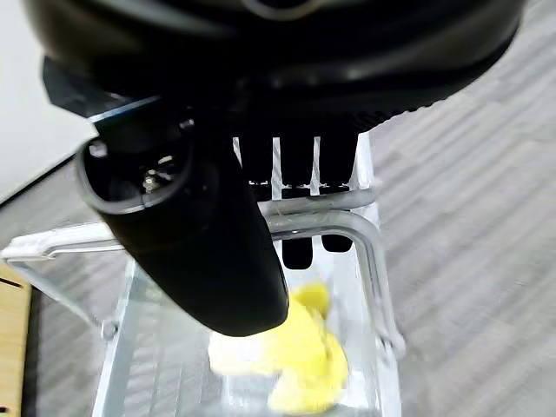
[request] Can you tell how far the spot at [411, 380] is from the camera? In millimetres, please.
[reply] 518 mm
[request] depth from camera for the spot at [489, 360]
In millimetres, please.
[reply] 492 mm
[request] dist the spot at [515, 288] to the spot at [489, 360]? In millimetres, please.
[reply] 163 mm
